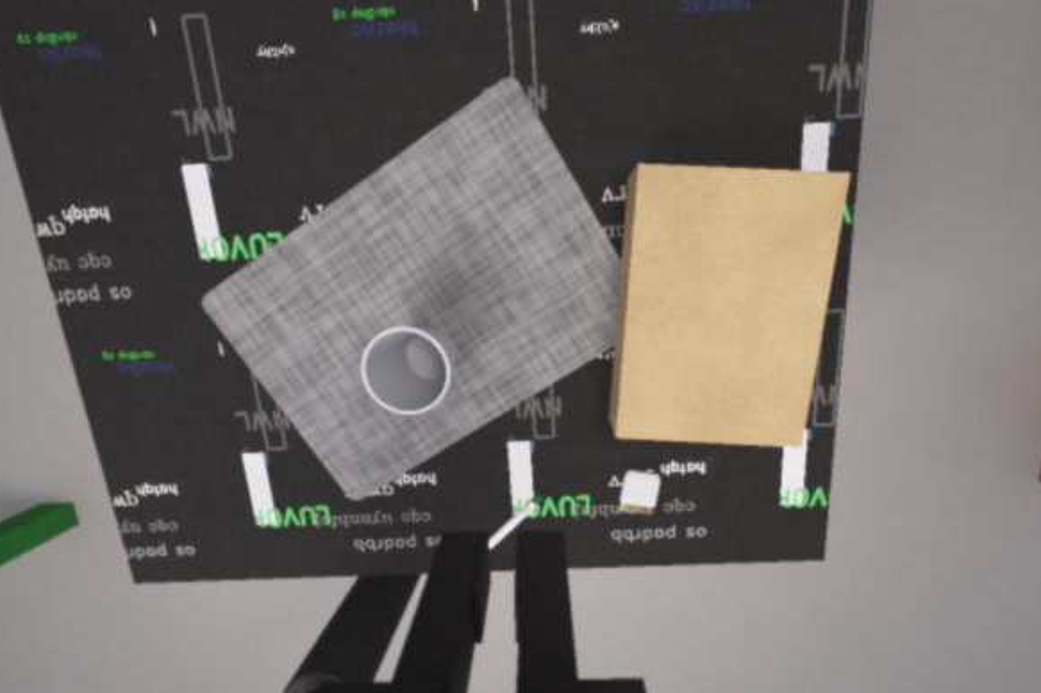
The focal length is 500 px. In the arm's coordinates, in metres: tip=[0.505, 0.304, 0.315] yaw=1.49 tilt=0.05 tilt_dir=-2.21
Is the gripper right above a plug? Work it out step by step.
Plug: at (640, 492)
Spot straight below the gripper: (542, 352)
Offset right in the picture ≈ 0.100 m
Offset up in the picture ≈ -0.144 m
Picture right, in the arm's axes = (cos(yaw), sin(yaw)) = (cos(1.49), sin(1.49)) = (0.081, 0.997)
Picture up, in the arm's axes = (-sin(yaw), cos(yaw)) = (-0.997, 0.081)
Move = offset right × picture right + offset up × picture up = 0.100 × (0.081, 0.997) + (-0.144) × (-0.997, 0.081) = (0.152, 0.088) m
New position = tip + move = (0.505, 0.304) + (0.152, 0.088) = (0.657, 0.392) m
Distance to move = √(0.152² + 0.088²) = 0.176 m
Lined up (within 0.02 m)? 0.176 ≥ 0.02, so no
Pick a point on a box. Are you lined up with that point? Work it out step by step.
Box: at (722, 302)
Spot straight below the gripper: (542, 352)
Offset right in the picture ≈ 0.151 m
Offset up in the picture ≈ 0.051 m
Picture right, in the arm's axes = (cos(yaw), sin(yaw)) = (cos(1.49), sin(1.49)) = (0.081, 0.997)
Picture up, in the arm's axes = (-sin(yaw), cos(yaw)) = (-0.997, 0.081)
Move = offset right × picture right + offset up × picture up = 0.151 × (0.081, 0.997) + 0.051 × (-0.997, 0.081) = (-0.039, 0.155) m
New position = tip + move = (0.505, 0.304) + (-0.039, 0.155) = (0.466, 0.459) m
Distance to move = √((-0.039)² + 0.155²) = 0.160 m
Lined up (within 0.02 m)? 0.160 ≥ 0.02, so no
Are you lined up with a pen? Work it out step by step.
Pen: at (516, 518)
Spot straight below the gripper: (542, 352)
Offset right in the picture ≈ -0.027 m
Offset up in the picture ≈ -0.176 m
Picture right, in the arm's axes = (cos(yaw), sin(yaw)) = (cos(1.49), sin(1.49)) = (0.081, 0.997)
Picture up, in the arm's axes = (-sin(yaw), cos(yaw)) = (-0.997, 0.081)
Move = offset right × picture right + offset up × picture up = -0.027 × (0.081, 0.997) + (-0.176) × (-0.997, 0.081) = (0.173, -0.041) m
New position = tip + move = (0.505, 0.304) + (0.173, -0.041) = (0.678, 0.263) m
Distance to move = √(0.173² + (-0.041)²) = 0.178 m
Lined up (within 0.02 m)? 0.178 ≥ 0.02, so no
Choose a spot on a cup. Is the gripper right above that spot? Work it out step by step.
Cup: at (409, 368)
Spot straight below the gripper: (542, 352)
Offset right in the picture ≈ -0.130 m
Offset up in the picture ≈ -0.016 m
Picture right, in the arm's axes = (cos(yaw), sin(yaw)) = (cos(1.49), sin(1.49)) = (0.081, 0.997)
Picture up, in the arm's axes = (-sin(yaw), cos(yaw)) = (-0.997, 0.081)
Move = offset right × picture right + offset up × picture up = -0.130 × (0.081, 0.997) + (-0.016) × (-0.997, 0.081) = (0.005, -0.131) m
New position = tip + move = (0.505, 0.304) + (0.005, -0.131) = (0.510, 0.173) m
Distance to move = √(0.005² + (-0.131)²) = 0.131 m
Lined up (within 0.02 m)? 0.131 ≥ 0.02, so no
